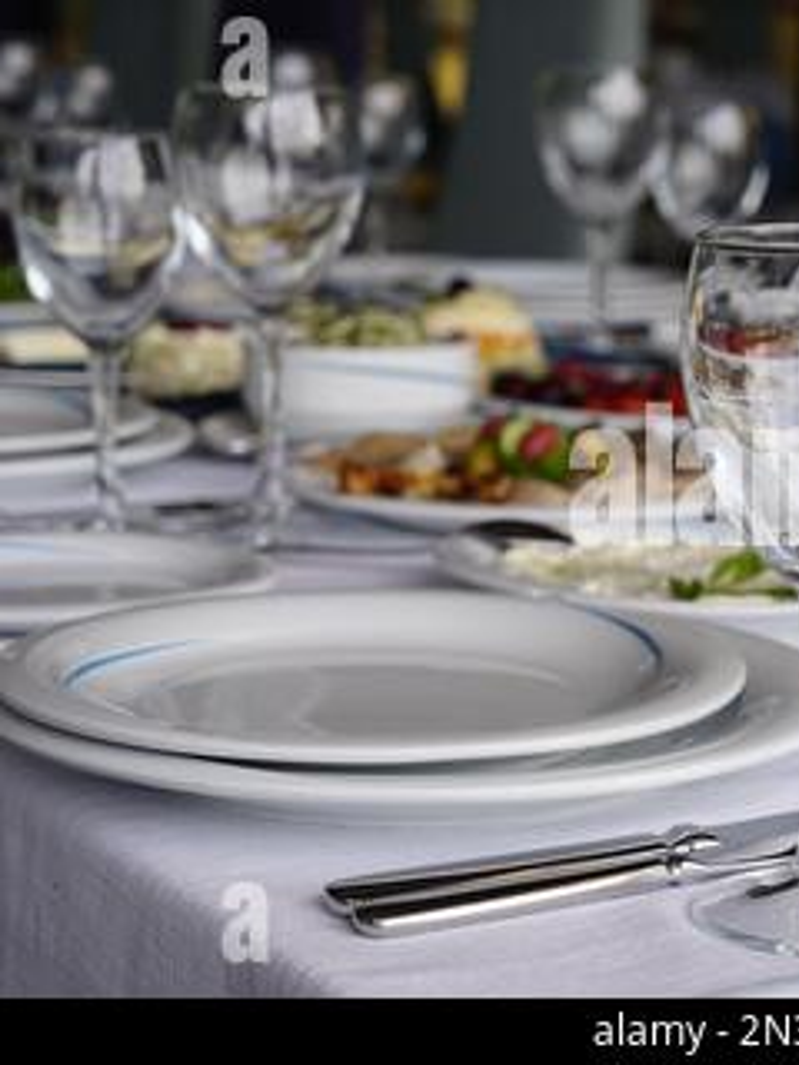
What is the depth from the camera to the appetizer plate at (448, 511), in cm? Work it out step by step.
Opposite edges: (293, 489), (568, 518)
True size across the line of sight ~ 11.2 cm
Apparent size = sqrt((568 - 293)**2 + (518 - 489)**2) = 277 px
Focal length ~ 3940 px
Distance = focal length * true size / apparent size = 3940 * 11.2 / 277 = 159.3 cm
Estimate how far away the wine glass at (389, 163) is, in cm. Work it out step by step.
Opposite edges: (382, 75), (382, 252)
True size across the line of sight ~ 15.1 cm
Apparent size = 252 - 75 = 177 px
Distance = focal length * true size / apparent size = 3940 * 15.1 / 177 = 336.1 cm
